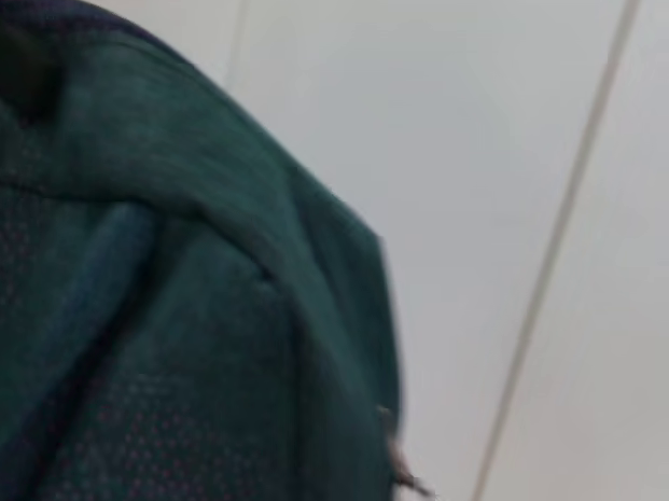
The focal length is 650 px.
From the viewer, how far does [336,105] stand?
48.6cm

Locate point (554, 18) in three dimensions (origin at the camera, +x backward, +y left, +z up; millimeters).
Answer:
(-379, -126, 133)

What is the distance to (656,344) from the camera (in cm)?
34.6

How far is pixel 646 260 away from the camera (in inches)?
13.72

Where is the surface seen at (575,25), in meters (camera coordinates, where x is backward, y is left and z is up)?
(-0.371, -0.136, 0.127)

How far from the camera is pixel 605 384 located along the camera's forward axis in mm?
364

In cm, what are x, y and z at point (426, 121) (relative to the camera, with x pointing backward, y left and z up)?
(-43.6, -6.1, 8.6)

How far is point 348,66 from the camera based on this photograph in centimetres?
47.8

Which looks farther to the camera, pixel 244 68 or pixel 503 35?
pixel 244 68

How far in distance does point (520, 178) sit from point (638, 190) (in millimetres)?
67

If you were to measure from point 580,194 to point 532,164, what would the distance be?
3.4 cm

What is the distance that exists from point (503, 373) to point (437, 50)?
0.212m

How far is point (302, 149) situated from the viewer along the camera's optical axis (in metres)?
0.509

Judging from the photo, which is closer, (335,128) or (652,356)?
(652,356)

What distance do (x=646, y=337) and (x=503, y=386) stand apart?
9.1 cm

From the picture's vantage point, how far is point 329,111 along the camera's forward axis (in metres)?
0.490

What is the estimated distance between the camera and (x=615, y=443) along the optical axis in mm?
361

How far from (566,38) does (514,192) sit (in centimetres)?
9.1

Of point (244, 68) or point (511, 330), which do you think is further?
point (244, 68)

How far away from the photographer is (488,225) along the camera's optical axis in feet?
1.336

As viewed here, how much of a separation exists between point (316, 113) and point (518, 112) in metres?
0.165
